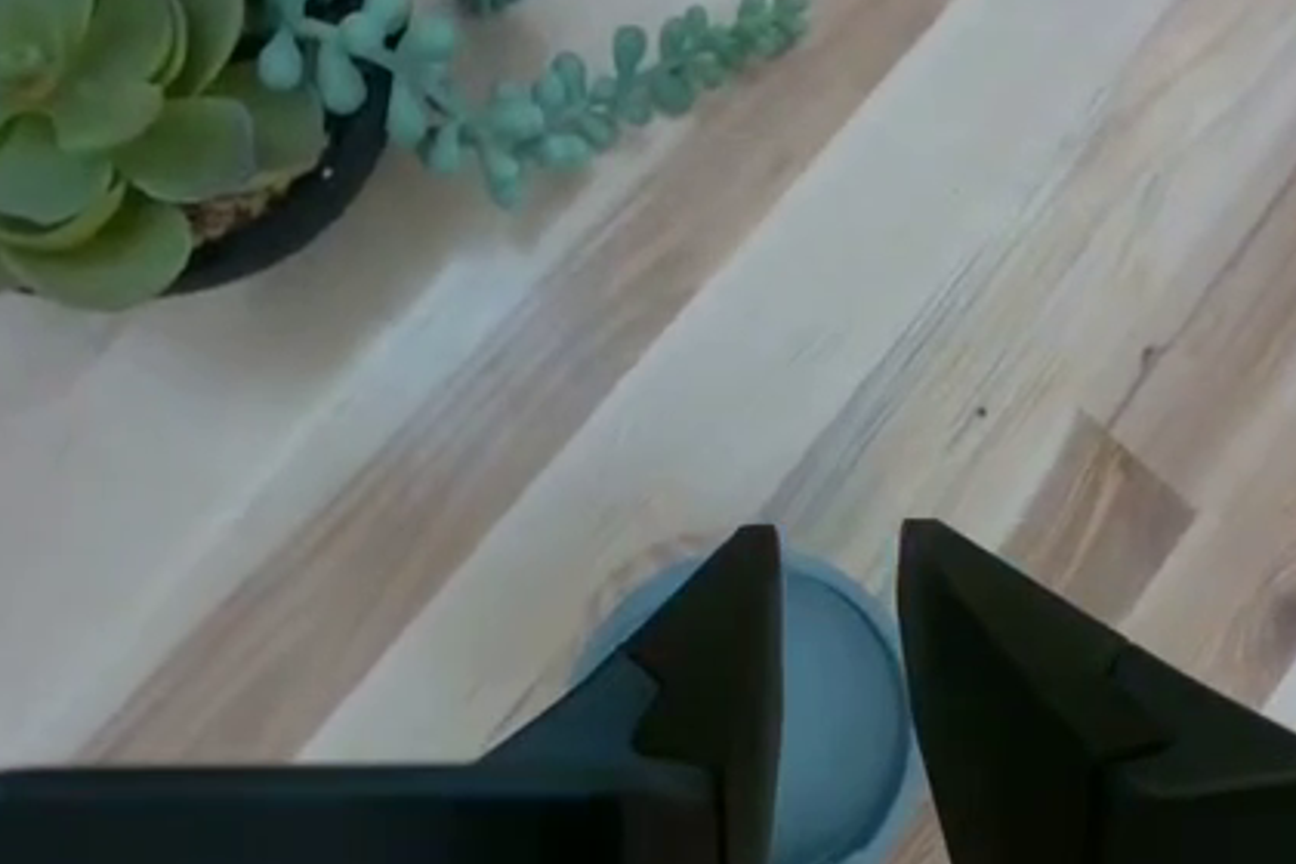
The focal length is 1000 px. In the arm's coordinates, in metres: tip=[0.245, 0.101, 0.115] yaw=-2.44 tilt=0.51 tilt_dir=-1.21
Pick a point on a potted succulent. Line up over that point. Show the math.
Potted succulent: at (103, 44)
Going straight down, the gripper lands at: (695, 544)
Error right in the picture ≈ -0.099 m
Error up in the picture ≈ 0.075 m
Picture right, in the arm's axes = (cos(yaw), sin(yaw)) = (cos(-2.44), sin(-2.44)) = (-0.764, -0.645)
Picture up, in the arm's axes = (-sin(yaw), cos(yaw)) = (0.645, -0.764)
Move = error right × picture right + error up × picture up = -0.099 × (-0.764, -0.645) + 0.075 × (0.645, -0.764) = (0.124, 0.007) m
New position = tip + move = (0.245, 0.101) + (0.124, 0.007) = (0.369, 0.108) m
Length of the move = √(0.124² + 0.007²) = 0.124 m
Lined up before moving (within 0.02 m)? 0.124 ≥ 0.02, so no
